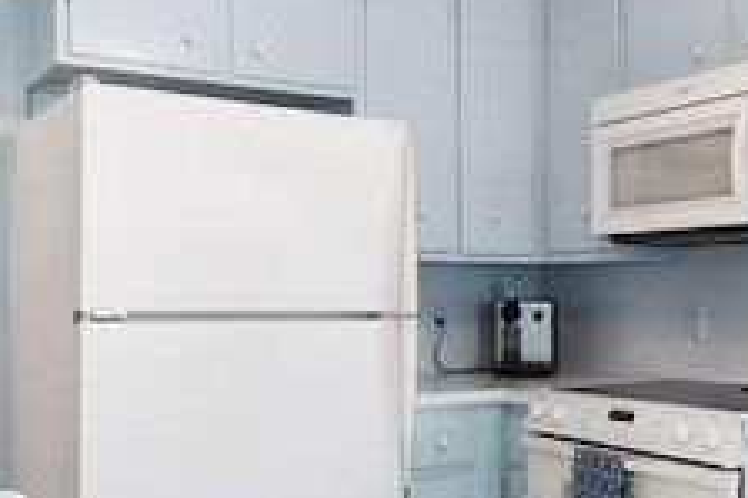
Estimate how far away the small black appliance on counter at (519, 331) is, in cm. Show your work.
Edge pixels: (523, 297), (523, 375)
Physical size ~ 28.2 cm
Apparent size = 375 - 297 = 78 px
Focal length ~ 1040 px
Distance from the camera = focal length * physical size / apparent size = 1040 * 28.2 / 78 = 376.0 cm
